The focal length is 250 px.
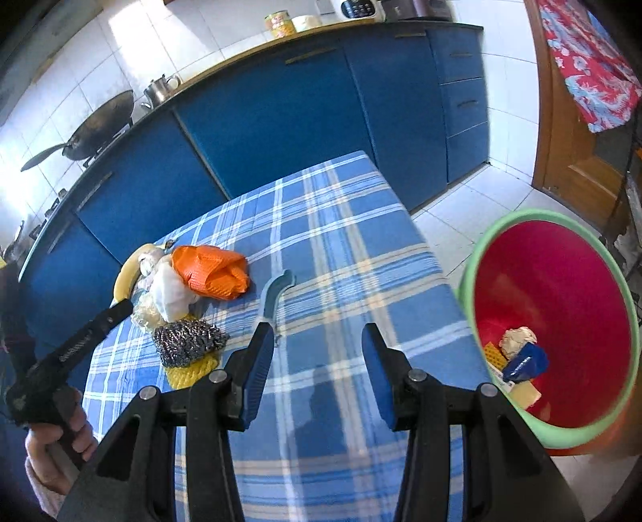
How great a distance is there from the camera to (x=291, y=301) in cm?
22.2

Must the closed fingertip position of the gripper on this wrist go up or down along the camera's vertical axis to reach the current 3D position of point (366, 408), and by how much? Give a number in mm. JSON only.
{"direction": "down", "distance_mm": 58}

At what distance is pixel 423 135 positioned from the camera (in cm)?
76.7

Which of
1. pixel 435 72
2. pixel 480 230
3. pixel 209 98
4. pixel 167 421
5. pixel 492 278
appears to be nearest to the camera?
pixel 167 421

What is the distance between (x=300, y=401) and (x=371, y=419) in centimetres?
5.3

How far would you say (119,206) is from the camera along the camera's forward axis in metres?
0.464

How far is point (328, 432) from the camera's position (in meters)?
0.138

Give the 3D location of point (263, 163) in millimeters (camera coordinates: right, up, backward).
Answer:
(-148, 269, -598)

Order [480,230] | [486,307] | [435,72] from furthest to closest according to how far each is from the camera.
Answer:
1. [480,230]
2. [435,72]
3. [486,307]

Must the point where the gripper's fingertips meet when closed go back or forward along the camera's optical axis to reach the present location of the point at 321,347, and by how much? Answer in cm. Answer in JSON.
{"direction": "forward", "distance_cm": 5.4}

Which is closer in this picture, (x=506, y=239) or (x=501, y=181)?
(x=506, y=239)

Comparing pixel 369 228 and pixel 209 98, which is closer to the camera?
pixel 369 228

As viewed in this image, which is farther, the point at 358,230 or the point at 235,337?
the point at 358,230

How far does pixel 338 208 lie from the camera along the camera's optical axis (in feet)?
0.943

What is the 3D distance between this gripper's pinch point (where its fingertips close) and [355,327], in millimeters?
62

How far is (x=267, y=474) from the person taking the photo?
126 mm

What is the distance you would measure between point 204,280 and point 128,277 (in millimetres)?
290

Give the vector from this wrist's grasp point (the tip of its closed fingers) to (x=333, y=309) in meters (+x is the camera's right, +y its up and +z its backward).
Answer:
(0.010, 0.000, -0.072)

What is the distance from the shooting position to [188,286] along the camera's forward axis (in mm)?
230

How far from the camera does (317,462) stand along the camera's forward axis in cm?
12.5

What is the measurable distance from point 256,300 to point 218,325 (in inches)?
1.95

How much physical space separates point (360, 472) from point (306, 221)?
25.8 centimetres

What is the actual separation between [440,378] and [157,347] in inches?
8.78

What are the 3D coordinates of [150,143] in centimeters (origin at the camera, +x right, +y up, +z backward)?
(-40.0, 29.0, -42.7)

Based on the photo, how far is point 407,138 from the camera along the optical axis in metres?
0.745

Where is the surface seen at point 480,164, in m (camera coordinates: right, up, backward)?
(0.853, 0.538, -1.018)
